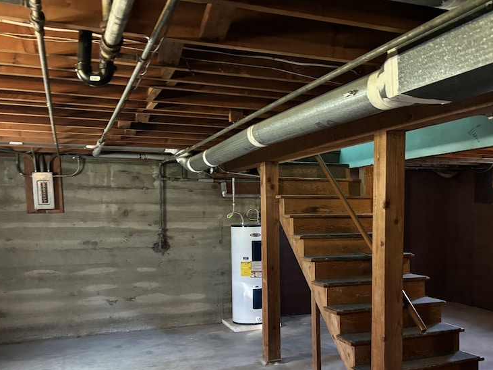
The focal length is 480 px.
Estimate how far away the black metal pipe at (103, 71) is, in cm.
182.4
